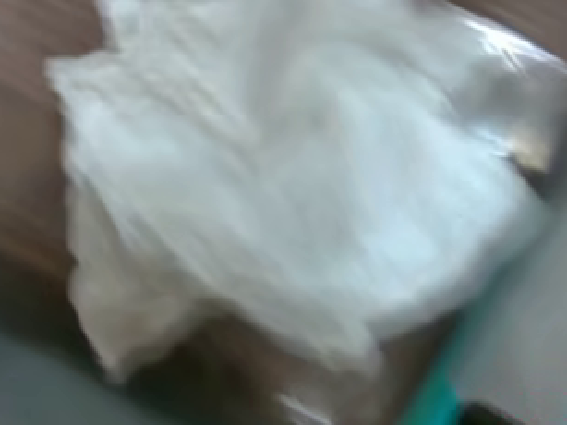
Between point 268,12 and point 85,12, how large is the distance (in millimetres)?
83

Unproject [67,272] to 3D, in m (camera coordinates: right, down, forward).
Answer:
(-0.086, 0.024, 0.231)

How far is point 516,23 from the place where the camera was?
0.677 ft

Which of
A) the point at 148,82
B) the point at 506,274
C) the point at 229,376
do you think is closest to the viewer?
the point at 148,82

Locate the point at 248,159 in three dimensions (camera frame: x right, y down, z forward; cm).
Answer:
(-1.1, -1.6, 17.9)

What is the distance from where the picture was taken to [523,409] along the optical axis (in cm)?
18.0

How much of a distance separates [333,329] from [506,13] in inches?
4.70

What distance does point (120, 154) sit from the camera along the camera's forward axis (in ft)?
0.576

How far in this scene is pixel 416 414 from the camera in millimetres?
221

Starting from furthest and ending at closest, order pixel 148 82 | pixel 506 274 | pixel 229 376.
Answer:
pixel 229 376, pixel 506 274, pixel 148 82

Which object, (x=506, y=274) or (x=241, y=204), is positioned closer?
(x=241, y=204)

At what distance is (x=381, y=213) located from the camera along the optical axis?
18.6 centimetres

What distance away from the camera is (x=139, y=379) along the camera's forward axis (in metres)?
0.229

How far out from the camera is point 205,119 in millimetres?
177

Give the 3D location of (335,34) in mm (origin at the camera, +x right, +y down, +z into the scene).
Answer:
(15, -52, 177)

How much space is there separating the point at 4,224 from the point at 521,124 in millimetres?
196

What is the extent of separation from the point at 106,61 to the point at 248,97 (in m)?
0.045

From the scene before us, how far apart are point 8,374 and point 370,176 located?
0.136 metres

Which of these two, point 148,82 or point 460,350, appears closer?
point 148,82

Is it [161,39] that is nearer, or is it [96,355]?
[161,39]

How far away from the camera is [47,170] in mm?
227

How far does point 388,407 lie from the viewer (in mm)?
224

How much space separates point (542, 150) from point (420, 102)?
5.6 centimetres
